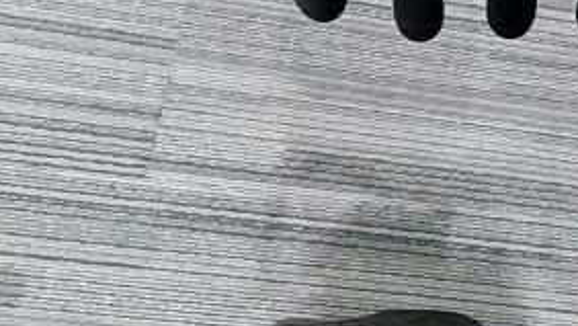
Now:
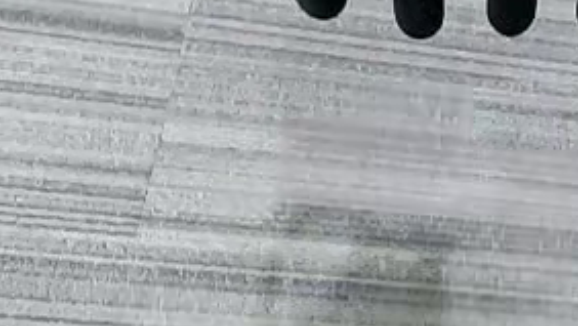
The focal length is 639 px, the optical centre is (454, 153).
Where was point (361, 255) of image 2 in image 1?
[372, 204]
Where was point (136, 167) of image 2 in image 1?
[144, 108]
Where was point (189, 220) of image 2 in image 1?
[198, 164]
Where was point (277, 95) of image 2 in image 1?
[288, 39]
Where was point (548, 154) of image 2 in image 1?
[565, 109]
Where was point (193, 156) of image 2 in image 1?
[202, 99]
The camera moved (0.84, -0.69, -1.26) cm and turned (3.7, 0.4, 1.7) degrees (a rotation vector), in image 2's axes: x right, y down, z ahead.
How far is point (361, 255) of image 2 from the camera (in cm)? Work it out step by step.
In image 1: (372, 204)
Lens distortion: small
Corrected for the turn = (372, 204) rotated by (-3.7, -0.4, -1.7) degrees = (369, 248)
Disparity in x = 369 - 361 = 8 px, too small to triangulate
Estimated depth ≈ 55.7 cm
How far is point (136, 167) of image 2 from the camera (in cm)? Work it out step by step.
In image 1: (144, 108)
Lens distortion: small
Corrected for the turn = (144, 108) rotated by (-3.7, -0.4, -1.7) degrees = (139, 159)
Disparity in y = 159 - 167 = -8 px, too small to triangulate
Estimated depth ≈ 55.9 cm
